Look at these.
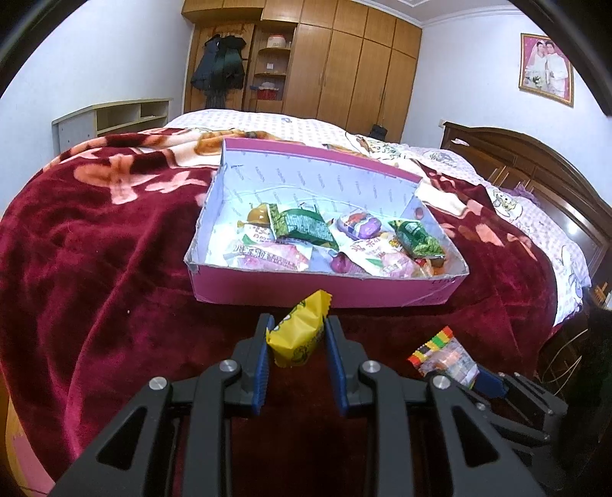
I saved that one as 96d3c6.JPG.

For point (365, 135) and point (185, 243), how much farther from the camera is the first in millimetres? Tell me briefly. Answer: 2408 mm farther.
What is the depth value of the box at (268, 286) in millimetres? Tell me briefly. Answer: The depth is 174 mm.
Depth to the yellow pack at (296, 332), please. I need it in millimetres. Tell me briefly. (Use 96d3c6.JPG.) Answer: Its depth is about 104 mm.
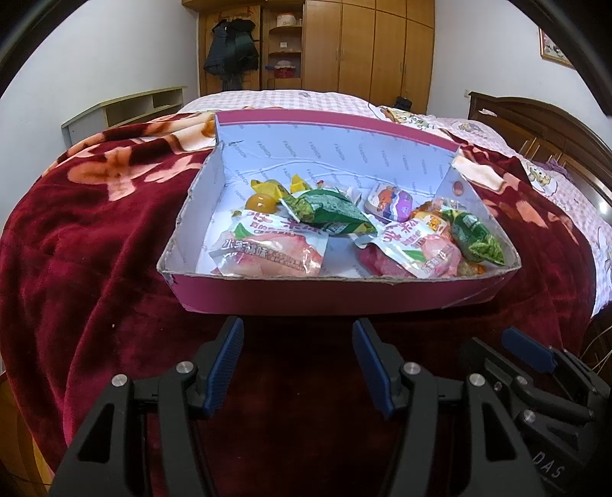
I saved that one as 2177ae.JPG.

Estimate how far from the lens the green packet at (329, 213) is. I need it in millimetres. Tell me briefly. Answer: Somewhere near 161 mm.
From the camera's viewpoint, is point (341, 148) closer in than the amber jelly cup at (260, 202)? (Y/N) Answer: N
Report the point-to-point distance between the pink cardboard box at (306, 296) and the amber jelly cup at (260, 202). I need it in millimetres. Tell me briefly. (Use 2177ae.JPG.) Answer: My estimate is 102 mm.
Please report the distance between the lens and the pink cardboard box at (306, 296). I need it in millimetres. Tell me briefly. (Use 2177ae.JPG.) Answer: About 131 mm from the camera.
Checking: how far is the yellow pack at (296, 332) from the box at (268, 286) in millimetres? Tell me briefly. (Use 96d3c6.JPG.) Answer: It comes to 75 mm.
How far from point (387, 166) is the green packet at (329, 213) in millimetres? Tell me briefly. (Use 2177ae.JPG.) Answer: roughly 137 mm
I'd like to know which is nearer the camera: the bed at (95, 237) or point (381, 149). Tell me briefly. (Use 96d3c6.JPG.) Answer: The bed at (95, 237) is the nearer one.
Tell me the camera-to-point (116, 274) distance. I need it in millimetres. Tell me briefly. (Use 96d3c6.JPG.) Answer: 171 mm from the camera.
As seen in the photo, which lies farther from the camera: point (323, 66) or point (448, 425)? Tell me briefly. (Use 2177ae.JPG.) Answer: The more distant is point (323, 66).
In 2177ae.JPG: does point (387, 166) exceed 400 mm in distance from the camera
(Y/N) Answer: N
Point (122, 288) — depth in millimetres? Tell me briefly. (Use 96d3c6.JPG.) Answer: Roughly 162 mm.
